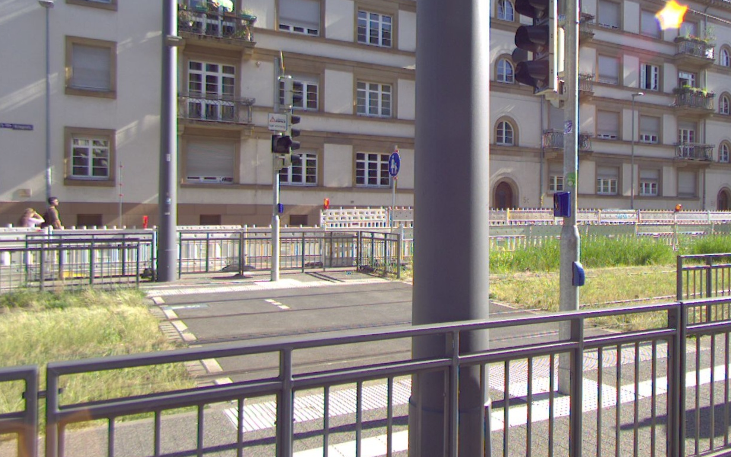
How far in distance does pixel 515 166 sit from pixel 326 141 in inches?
420

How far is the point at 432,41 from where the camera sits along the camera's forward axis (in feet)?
8.00

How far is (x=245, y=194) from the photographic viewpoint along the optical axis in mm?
24805

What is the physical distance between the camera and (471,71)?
2.50 m

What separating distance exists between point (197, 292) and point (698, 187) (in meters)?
36.5

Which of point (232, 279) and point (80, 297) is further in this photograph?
point (232, 279)

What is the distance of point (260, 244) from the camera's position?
15621 millimetres

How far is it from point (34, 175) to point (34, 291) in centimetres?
1395

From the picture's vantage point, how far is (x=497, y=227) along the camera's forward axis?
16.6 m

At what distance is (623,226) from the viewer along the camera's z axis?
60.9ft

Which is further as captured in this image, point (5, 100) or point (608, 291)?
point (5, 100)

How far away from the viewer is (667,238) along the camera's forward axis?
64.9ft

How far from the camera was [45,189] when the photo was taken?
71.3 ft

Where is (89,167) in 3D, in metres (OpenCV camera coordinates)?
(-12.07, -2.64, 27.07)

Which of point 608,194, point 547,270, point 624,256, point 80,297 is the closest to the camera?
point 80,297

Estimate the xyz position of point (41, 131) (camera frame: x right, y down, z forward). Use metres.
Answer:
(-11.40, -3.33, 21.88)

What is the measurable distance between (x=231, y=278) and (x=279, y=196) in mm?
13333

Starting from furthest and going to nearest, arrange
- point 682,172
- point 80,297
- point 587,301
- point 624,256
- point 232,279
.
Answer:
point 682,172
point 624,256
point 232,279
point 80,297
point 587,301

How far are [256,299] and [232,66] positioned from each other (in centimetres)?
1706

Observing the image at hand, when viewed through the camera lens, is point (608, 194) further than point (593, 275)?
Yes

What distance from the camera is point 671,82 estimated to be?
1389 inches

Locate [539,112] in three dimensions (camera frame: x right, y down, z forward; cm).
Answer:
(946, -606, 3084)

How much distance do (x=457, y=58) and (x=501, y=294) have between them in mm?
7780
